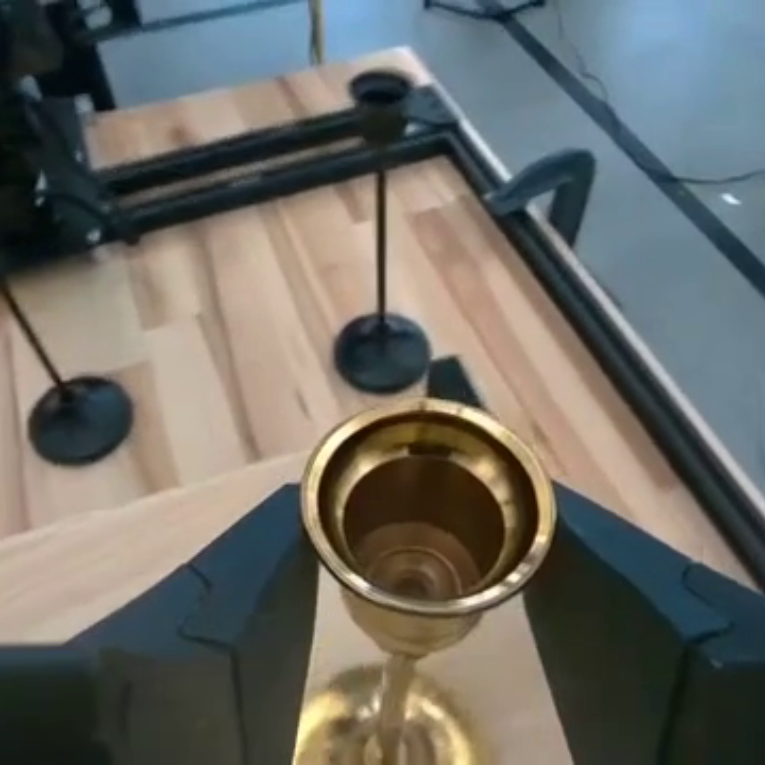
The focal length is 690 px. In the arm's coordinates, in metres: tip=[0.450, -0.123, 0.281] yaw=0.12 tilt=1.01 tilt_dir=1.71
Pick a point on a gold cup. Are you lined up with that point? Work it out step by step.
Gold cup: pixel (428, 487)
Spot straight below the gripper: (427, 502)
Gap right in the image ≈ 0.000 m
Gap up in the image ≈ -0.002 m
Image right, in the arm's axes = (cos(yaw), sin(yaw)) = (cos(0.12), sin(0.12)) = (0.993, 0.120)
Image up, in the arm's axes = (-sin(yaw), cos(yaw)) = (-0.120, 0.993)
Move = gap right × image right + gap up × image up = 0.000 × (0.993, 0.120) + (-0.002) × (-0.120, 0.993) = (0.000, -0.002) m
Target = tip + move = (0.450, -0.123) + (0.000, -0.002) = (0.450, -0.125) m
Distance to move = √(0.000² + (-0.002)²) = 0.002 m
Lined up (within 0.02 m)? 0.002 < 0.02, so yes
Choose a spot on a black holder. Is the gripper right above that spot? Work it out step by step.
Black holder: pixel (379, 341)
Spot straight below the gripper: (427, 502)
Gap right in the image ≈ -0.006 m
Gap up in the image ≈ 0.273 m
Image right, in the arm's axes = (cos(yaw), sin(yaw)) = (cos(0.12), sin(0.12)) = (0.993, 0.120)
Image up, in the arm's axes = (-sin(yaw), cos(yaw)) = (-0.120, 0.993)
Move = gap right × image right + gap up × image up = -0.006 × (0.993, 0.120) + 0.273 × (-0.120, 0.993) = (-0.039, 0.270) m
Target = tip + move = (0.450, -0.123) + (-0.039, 0.270) = (0.411, 0.147) m
Distance to move = √((-0.039)² + 0.270²) = 0.273 m
Lined up (within 0.02 m)? 0.273 ≥ 0.02, so no
